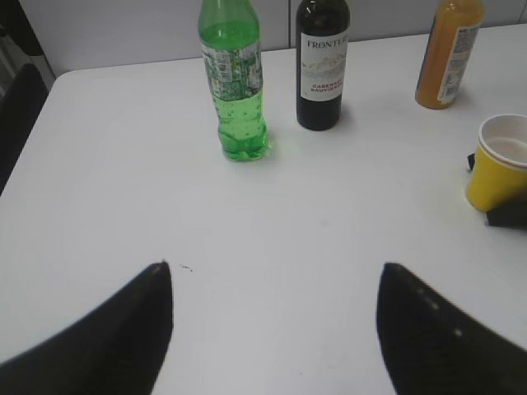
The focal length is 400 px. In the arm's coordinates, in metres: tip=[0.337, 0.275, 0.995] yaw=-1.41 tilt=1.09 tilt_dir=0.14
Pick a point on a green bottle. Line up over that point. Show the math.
Green bottle: at (229, 28)
Spot straight below the gripper: below the picture
Offset right in the picture ~ -0.037 m
Offset up in the picture ~ 0.311 m
Picture right, in the arm's axes = (cos(yaw), sin(yaw)) = (cos(-1.41), sin(-1.41)) = (0.160, -0.987)
Picture up, in the arm's axes = (-sin(yaw), cos(yaw)) = (0.987, 0.160)
Move = offset right * picture right + offset up * picture up = -0.037 * (0.160, -0.987) + 0.311 * (0.987, 0.160) = (0.301, 0.086) m
New position = tip + move = (0.337, 0.275) + (0.301, 0.086) = (0.638, 0.361) m
Length of the move = sqrt(0.301**2 + 0.086**2) = 0.313 m
Already lined up (within 0.02 m)? 0.313 >= 0.02, so no
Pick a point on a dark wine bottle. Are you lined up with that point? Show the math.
Dark wine bottle: at (323, 20)
Spot straight below the gripper: below the picture
Offset right in the picture ~ 0.058 m
Offset up in the picture ~ 0.355 m
Picture right, in the arm's axes = (cos(yaw), sin(yaw)) = (cos(-1.41), sin(-1.41)) = (0.160, -0.987)
Picture up, in the arm's axes = (-sin(yaw), cos(yaw)) = (0.987, 0.160)
Move = offset right * picture right + offset up * picture up = 0.058 * (0.160, -0.987) + 0.355 * (0.987, 0.160) = (0.360, 0.000) m
New position = tip + move = (0.337, 0.275) + (0.360, 0.000) = (0.697, 0.275) m
Length of the move = sqrt(0.360**2 + 0.000**2) = 0.360 m
Lined up (within 0.02 m)? 0.360 >= 0.02, so no
